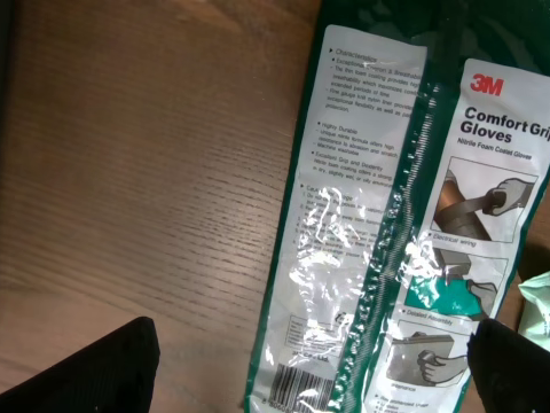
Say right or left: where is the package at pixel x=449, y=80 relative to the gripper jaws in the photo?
right

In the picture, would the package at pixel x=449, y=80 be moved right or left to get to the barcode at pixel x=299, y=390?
left

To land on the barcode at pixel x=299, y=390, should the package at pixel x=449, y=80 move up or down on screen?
down

